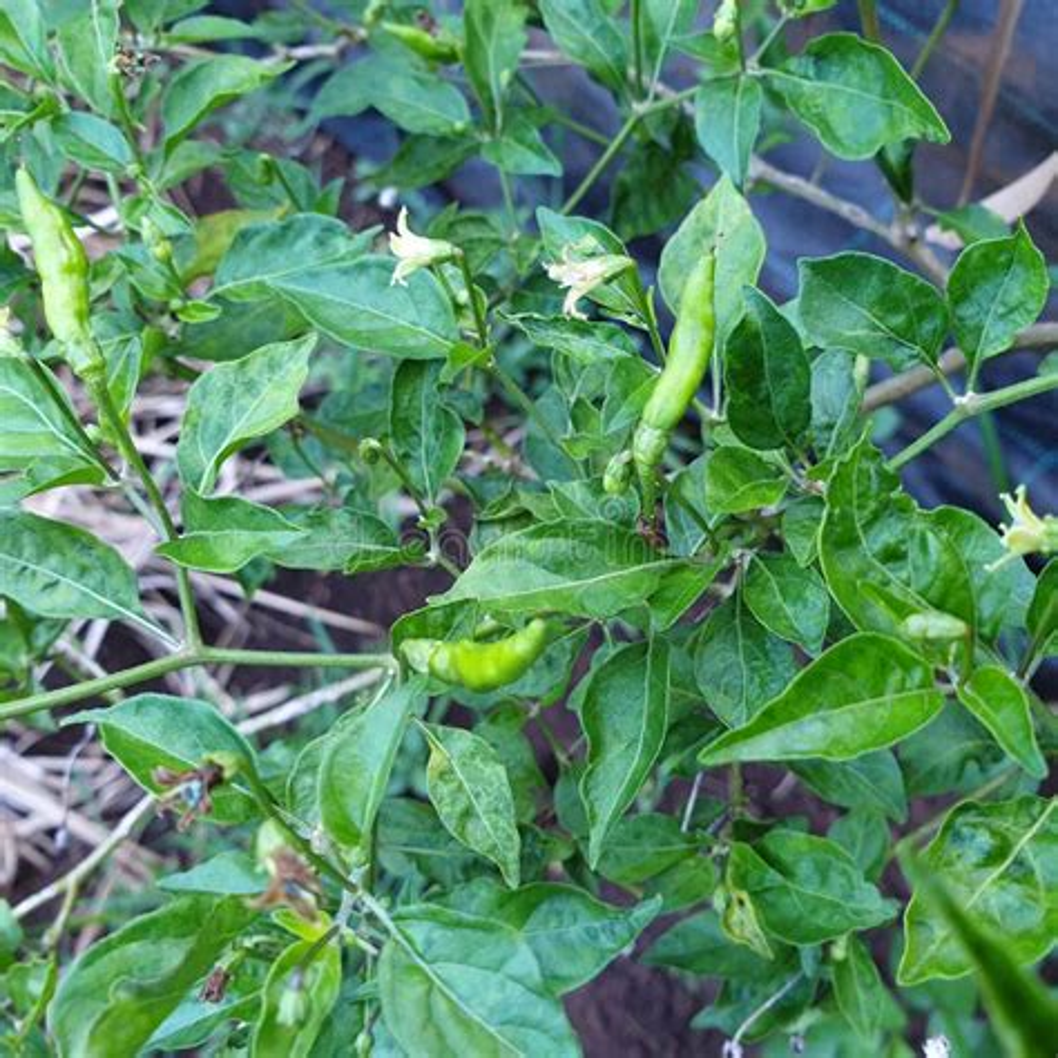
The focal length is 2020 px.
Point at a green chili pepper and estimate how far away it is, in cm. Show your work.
Position in the image: (677, 373)
Edge pixels: (646, 510), (715, 255)
Span in the image = √((715 - 646)² + (510 - 255)²) = 264 px
True span ≈ 4.6 cm
Depth = focal length × true span / span in the image = 2020 × 4.6 / 264 = 35.2 cm
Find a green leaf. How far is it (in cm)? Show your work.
Position in the image: (838, 706)
Edge pixels: (701, 762), (931, 670)
Span in the image = √((931 - 701)² + (762 - 670)²) = 248 px
True span ≈ 4.2 cm
Depth = focal length × true span / span in the image = 2020 × 4.2 / 248 = 34.2 cm
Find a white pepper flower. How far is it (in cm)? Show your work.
Position in the image: (583, 277)
Edge pixels: (559, 284), (628, 257)
Span in the image = √((628 - 559)² + (284 - 257)²) = 74 px
True span ≈ 1.4 cm
Depth = focal length × true span / span in the image = 2020 × 1.4 / 74 = 38.2 cm
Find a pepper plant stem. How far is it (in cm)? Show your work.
Position in the image: (152, 498)
Edge pixels: (101, 380), (202, 639)
Span in the image = √((202 - 101)² + (639 - 380)²) = 278 px
True span ≈ 5.1 cm
Depth = focal length × true span / span in the image = 2020 × 5.1 / 278 = 37.1 cm
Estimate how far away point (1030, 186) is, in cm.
58.6
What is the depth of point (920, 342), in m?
0.41
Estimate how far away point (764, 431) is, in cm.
38.9
